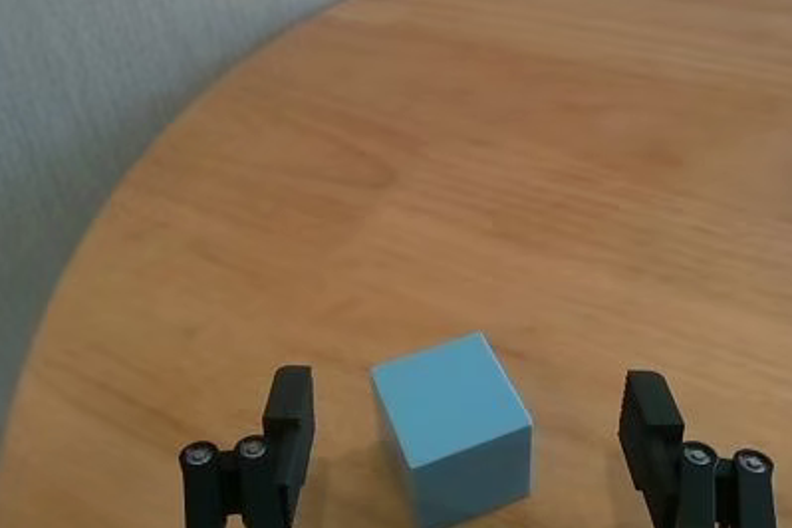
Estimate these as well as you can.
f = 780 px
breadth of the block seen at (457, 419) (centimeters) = 3.1
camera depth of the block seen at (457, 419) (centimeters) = 17.5
